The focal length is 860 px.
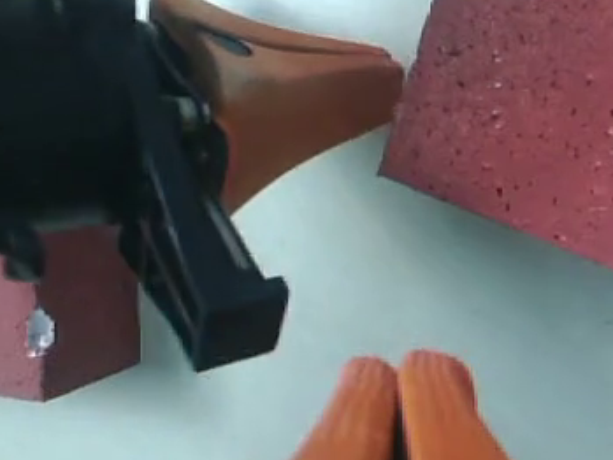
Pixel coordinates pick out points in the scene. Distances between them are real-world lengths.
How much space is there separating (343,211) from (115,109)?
0.121 m

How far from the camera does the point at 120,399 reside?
1.228 feet

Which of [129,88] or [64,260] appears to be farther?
[64,260]

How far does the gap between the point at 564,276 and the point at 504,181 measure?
61 mm

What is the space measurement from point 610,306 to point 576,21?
9.6cm

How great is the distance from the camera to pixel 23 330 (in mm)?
318

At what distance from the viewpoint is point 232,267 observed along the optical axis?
7.12 inches

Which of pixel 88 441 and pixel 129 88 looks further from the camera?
pixel 88 441

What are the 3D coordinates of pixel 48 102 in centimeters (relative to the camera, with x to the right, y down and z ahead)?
(-5.5, -2.8, 19.4)

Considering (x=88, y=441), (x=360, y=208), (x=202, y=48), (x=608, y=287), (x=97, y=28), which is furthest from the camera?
(x=88, y=441)

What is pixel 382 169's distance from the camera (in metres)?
0.240

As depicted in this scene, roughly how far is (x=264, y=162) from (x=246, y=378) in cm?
13.5

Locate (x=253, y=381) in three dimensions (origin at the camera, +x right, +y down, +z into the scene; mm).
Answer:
(-20, 58, 337)

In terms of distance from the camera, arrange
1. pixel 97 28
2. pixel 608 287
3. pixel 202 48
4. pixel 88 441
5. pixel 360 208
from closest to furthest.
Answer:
pixel 97 28
pixel 202 48
pixel 608 287
pixel 360 208
pixel 88 441

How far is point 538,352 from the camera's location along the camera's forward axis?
0.275 meters

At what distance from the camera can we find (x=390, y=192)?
0.969ft

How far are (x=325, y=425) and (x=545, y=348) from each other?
0.193m

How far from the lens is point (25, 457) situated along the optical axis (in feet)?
1.337

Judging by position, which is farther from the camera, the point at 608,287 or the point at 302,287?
the point at 302,287

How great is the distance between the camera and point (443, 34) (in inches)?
8.87

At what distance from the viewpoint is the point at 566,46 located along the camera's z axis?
209 mm

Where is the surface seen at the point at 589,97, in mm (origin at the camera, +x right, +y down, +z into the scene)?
(70, -33, 208)

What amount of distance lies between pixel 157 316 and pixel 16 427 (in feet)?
0.329
